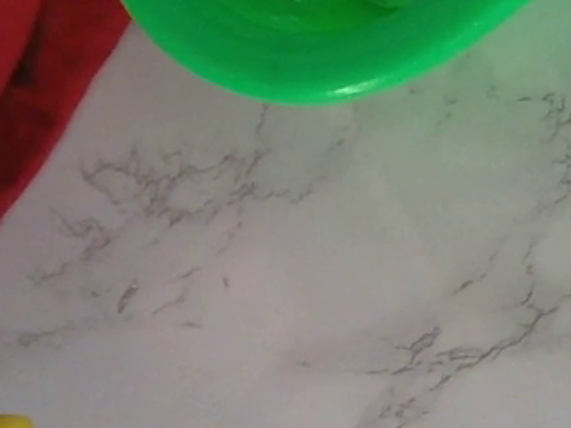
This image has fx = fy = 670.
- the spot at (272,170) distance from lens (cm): 27
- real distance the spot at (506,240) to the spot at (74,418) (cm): 20
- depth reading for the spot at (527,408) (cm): 23
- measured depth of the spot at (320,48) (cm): 16
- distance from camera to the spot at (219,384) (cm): 28
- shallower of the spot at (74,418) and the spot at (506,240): spot at (506,240)
